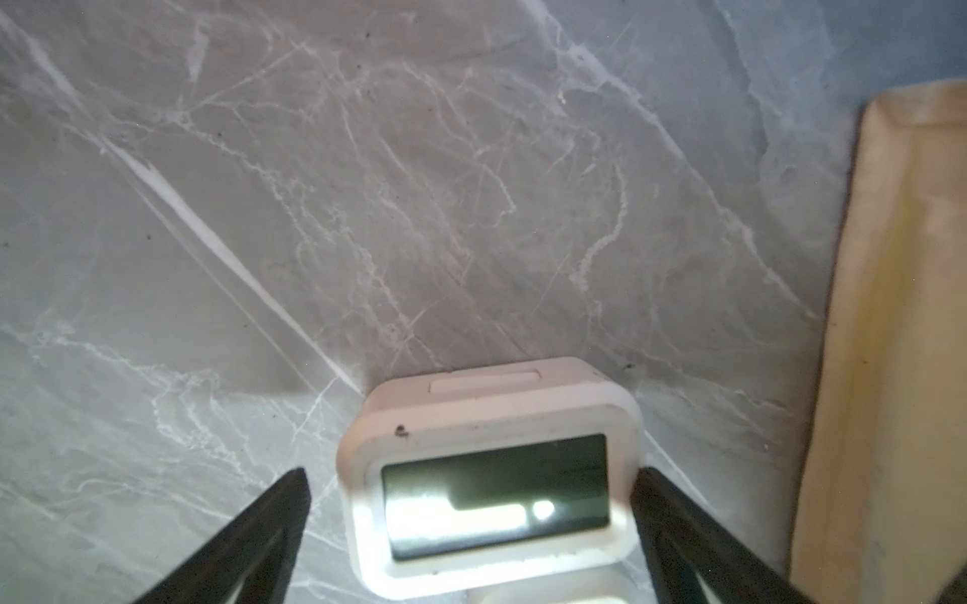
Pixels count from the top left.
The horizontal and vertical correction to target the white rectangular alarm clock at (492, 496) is 0.5 cm right and 0.5 cm down.
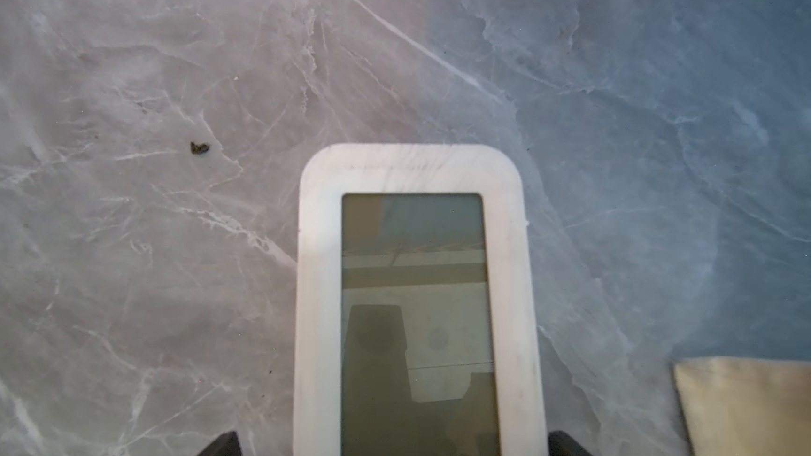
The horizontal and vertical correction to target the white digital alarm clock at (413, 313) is 0.5 cm right and 3.1 cm up.
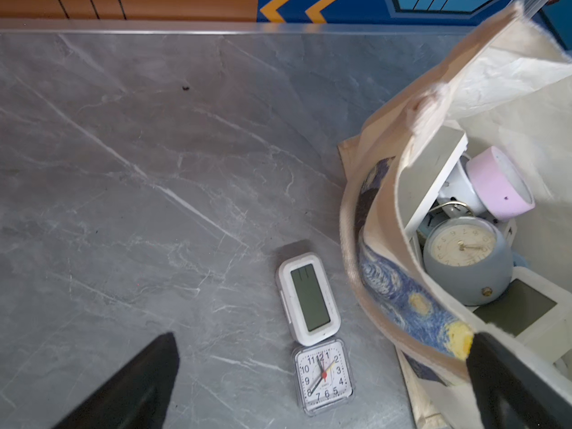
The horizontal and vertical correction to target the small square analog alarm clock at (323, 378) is 0.3 cm left and 23.4 cm down.
